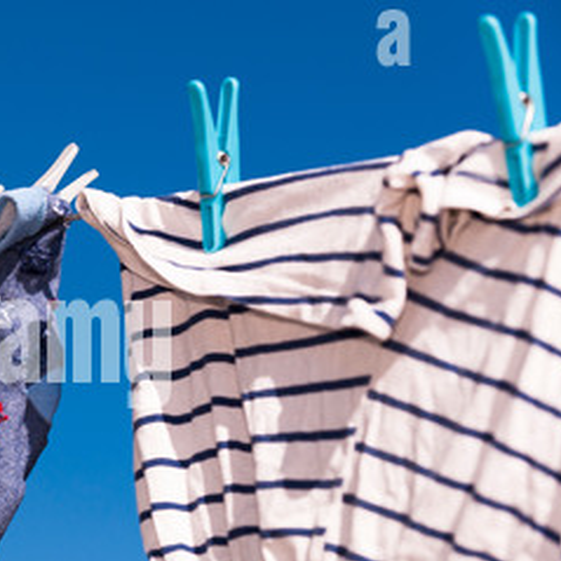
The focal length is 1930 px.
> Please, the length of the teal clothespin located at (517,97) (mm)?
69 mm
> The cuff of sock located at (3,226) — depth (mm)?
854 mm
